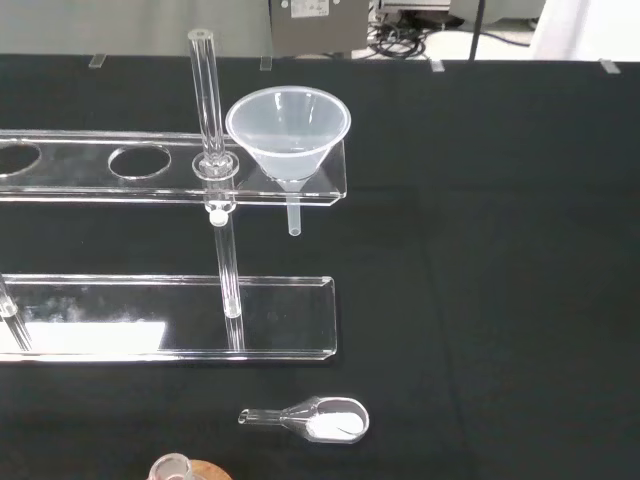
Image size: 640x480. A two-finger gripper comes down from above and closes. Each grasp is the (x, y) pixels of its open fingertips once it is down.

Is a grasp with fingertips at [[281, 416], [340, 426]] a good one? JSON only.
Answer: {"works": false, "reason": "too_narrow"}

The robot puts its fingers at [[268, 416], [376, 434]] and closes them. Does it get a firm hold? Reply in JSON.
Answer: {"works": true}

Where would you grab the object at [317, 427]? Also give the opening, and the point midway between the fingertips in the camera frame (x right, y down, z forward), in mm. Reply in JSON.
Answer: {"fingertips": [[322, 456], [323, 392]], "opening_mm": 58, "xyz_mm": [0, 151, 506]}

